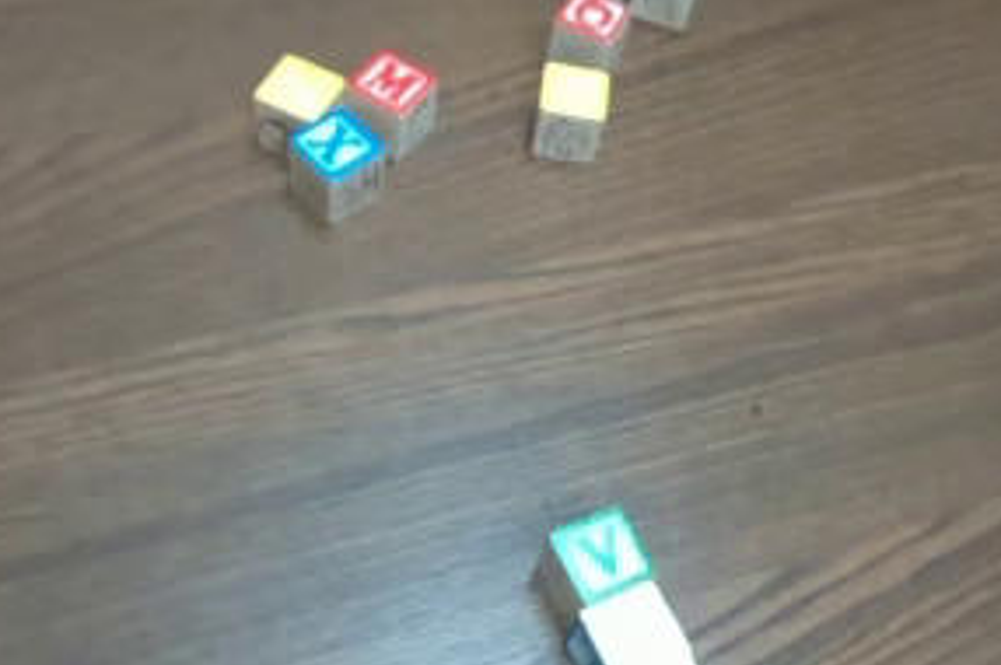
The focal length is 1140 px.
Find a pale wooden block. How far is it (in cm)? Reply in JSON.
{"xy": [337, 180], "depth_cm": 46.8}
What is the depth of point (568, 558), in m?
0.399
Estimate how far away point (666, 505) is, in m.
0.449
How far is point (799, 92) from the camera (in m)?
0.574
